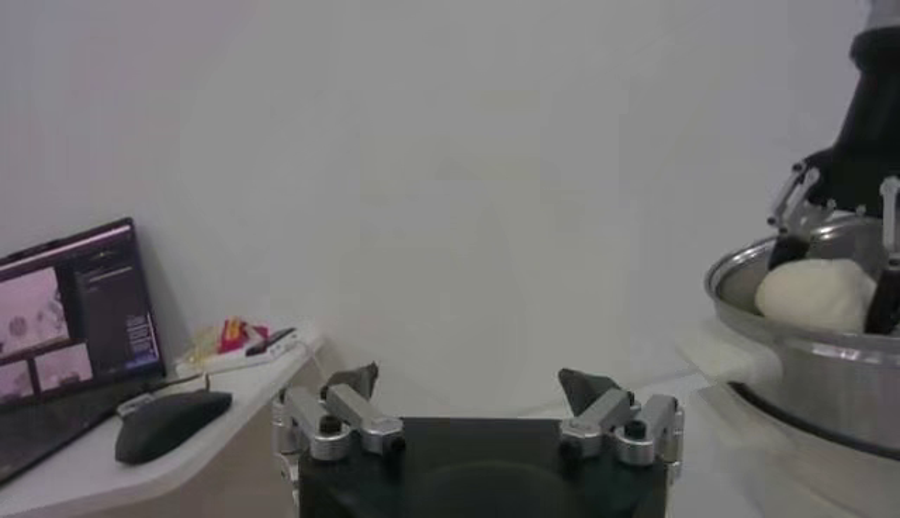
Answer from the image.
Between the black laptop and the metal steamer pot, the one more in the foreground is the metal steamer pot.
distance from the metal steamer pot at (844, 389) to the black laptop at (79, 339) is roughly 927 millimetres
